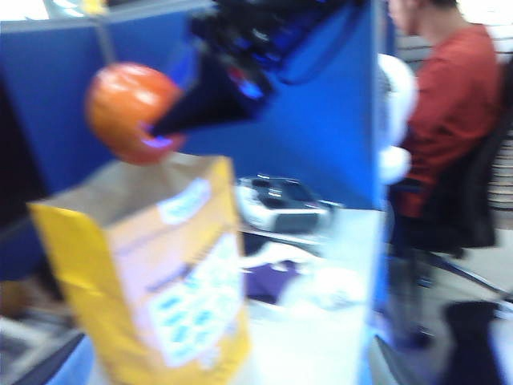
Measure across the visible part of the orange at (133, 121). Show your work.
True size ≈ 7.9 cm
Opposite edges: (131, 63), (136, 164)
Apparent size = √((136 - 131)² + (164 - 63)²) = 101 px
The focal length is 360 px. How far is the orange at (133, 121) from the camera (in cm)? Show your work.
Depth = focal length × true size / apparent size = 360 × 7.9 / 101 = 28.2 cm
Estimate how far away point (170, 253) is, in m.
0.309
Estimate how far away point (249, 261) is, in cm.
59.2
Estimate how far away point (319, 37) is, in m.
0.685
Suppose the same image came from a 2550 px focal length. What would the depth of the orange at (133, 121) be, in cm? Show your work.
Depth = focal length × true size / apparent size = 2550 × 7.9 / 101 = 199.5 cm
